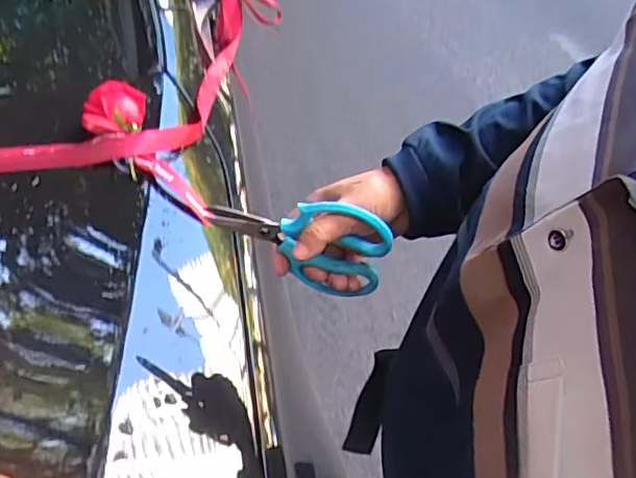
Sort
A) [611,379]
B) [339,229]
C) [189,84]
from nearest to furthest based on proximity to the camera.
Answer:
1. [611,379]
2. [339,229]
3. [189,84]

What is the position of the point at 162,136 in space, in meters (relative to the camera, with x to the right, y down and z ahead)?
(-0.192, -0.126, 0.737)

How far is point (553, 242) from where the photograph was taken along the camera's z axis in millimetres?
288

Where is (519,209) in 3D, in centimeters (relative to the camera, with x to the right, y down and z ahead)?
(11.1, -1.6, 32.9)

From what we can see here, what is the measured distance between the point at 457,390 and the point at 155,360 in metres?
0.436

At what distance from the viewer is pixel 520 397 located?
283mm

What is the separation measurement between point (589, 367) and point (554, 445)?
0.036 m

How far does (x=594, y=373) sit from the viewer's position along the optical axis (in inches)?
9.85

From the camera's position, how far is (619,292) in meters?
0.249

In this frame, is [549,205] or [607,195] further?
[549,205]

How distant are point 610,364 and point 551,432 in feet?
0.127

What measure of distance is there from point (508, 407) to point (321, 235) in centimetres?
22.6

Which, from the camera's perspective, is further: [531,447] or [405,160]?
[405,160]

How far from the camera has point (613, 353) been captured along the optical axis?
24.6 centimetres

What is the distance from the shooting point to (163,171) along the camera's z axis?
0.701 metres

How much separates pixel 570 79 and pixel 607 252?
29.5 cm

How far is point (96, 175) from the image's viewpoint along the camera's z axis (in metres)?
0.688

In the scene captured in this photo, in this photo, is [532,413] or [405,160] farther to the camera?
[405,160]

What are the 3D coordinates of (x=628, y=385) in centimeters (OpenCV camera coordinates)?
(12.1, 5.7, 23.5)

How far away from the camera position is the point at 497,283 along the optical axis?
320mm

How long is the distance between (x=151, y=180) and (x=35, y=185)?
12.3 cm

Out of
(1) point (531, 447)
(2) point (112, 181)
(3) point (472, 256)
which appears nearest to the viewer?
(1) point (531, 447)

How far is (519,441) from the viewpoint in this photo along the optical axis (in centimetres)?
27.8
